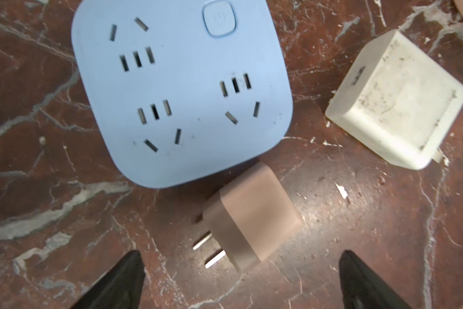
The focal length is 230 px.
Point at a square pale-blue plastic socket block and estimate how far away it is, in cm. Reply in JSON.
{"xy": [179, 72], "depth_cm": 11.4}
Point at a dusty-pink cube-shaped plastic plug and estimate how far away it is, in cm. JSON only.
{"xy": [253, 214], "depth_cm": 12.7}
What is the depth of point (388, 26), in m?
0.157
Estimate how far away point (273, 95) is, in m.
0.120
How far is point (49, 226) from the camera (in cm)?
14.0
